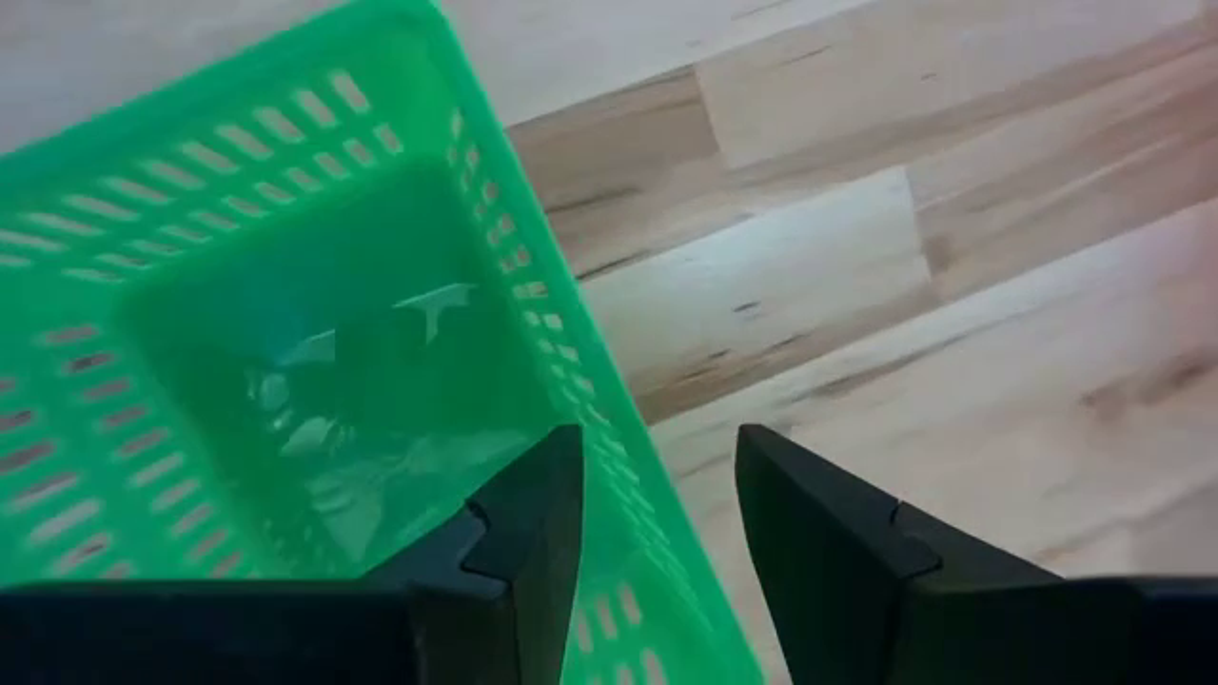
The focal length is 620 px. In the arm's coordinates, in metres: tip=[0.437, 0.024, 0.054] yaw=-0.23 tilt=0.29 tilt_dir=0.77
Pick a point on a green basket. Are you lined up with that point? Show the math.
Green basket: pixel (301, 343)
Going straight down, the gripper lands at: (617, 396)
Offset right in the picture ≈ -0.080 m
Offset up in the picture ≈ 0.015 m
Picture right, in the arm's axes = (cos(yaw), sin(yaw)) = (cos(-0.23), sin(-0.23)) = (0.974, -0.228)
Picture up, in the arm's axes = (-sin(yaw), cos(yaw)) = (0.228, 0.974)
Move = offset right × picture right + offset up × picture up = -0.080 × (0.974, -0.228) + 0.015 × (0.228, 0.974) = (-0.074, 0.033) m
Goal = tip + move = (0.437, 0.024) + (-0.074, 0.033) = (0.363, 0.057) m
Distance to move = √((-0.074)² + 0.033²) = 0.081 m
Lined up (within 0.02 m)? 0.081 ≥ 0.02, so no
